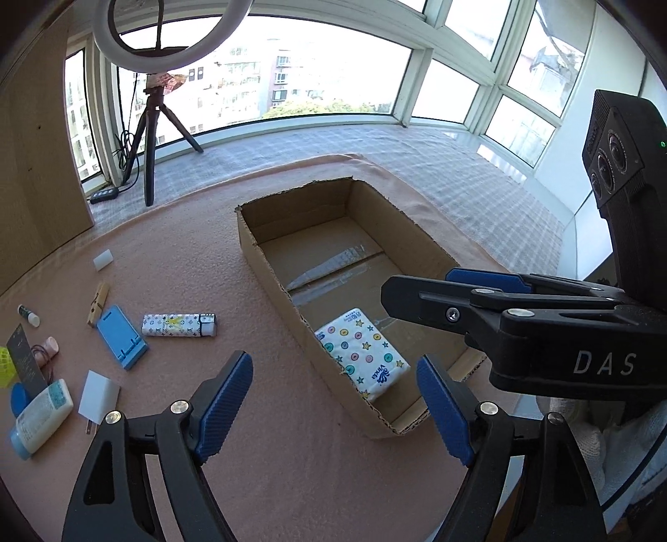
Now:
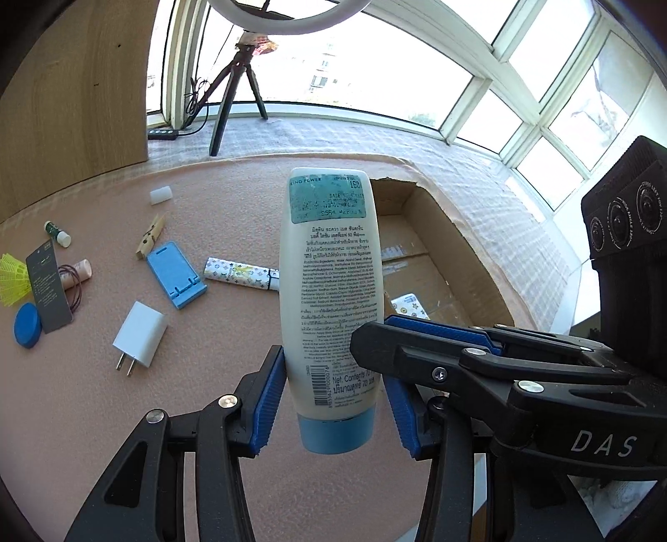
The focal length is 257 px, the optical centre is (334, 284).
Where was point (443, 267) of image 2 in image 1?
[403, 264]
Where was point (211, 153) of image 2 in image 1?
[147, 203]
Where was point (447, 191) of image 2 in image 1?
[406, 175]
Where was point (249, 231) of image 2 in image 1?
[182, 277]
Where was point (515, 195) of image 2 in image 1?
[488, 161]
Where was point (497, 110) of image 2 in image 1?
[449, 78]
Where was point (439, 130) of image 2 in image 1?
[391, 114]
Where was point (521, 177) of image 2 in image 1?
[492, 141]
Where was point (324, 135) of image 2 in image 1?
[262, 152]
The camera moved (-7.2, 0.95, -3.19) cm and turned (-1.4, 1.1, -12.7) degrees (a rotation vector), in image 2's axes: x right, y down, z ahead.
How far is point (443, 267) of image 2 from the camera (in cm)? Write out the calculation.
Same point in image 1: (403, 264)
Lens distortion: too large to triangulate
Depth: about 34.3 cm
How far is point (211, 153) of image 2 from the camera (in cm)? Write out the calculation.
Same point in image 1: (147, 203)
Lens distortion: too large to triangulate
Depth: about 33.7 cm
